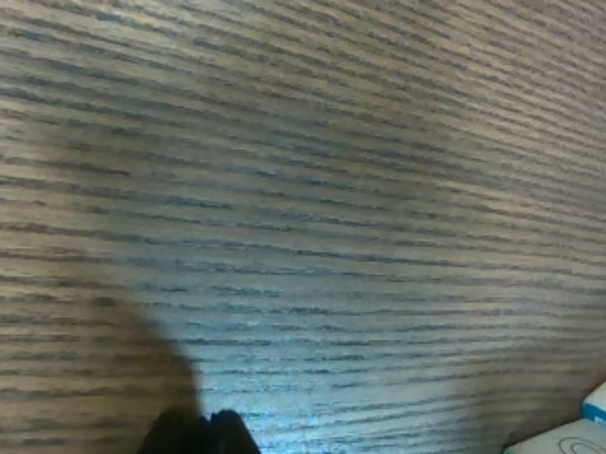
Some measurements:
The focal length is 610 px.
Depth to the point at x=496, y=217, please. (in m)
Roughly 0.129 m from the viewpoint.
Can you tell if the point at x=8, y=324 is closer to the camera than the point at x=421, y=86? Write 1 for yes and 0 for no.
1
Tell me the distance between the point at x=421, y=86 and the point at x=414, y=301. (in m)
I'd say 0.040 m.
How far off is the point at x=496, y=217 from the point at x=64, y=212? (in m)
roughly 0.087 m
